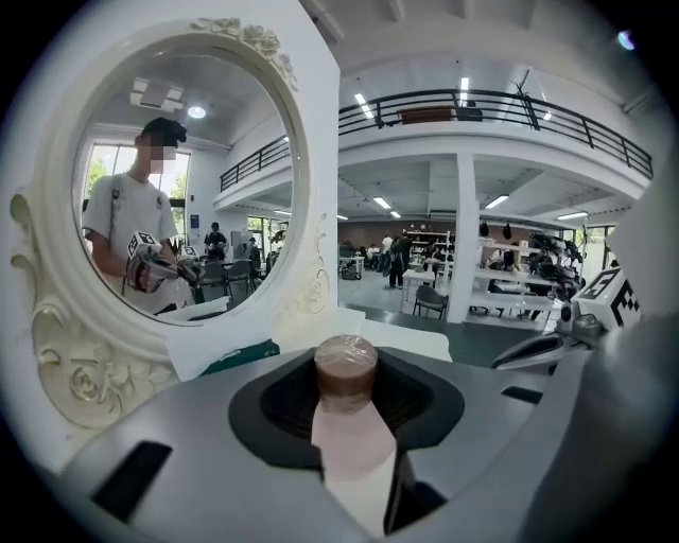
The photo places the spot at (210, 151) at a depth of 3.6 m.
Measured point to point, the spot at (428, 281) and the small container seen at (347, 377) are 3.1 m apart.
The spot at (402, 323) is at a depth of 2.0 m.
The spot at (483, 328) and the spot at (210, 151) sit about 7.9 m from each other.
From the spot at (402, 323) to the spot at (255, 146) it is 5.4 m.
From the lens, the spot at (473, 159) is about 1.5 m away.
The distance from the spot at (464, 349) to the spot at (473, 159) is 2.4 m.
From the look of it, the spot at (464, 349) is 1.3 m from the camera.
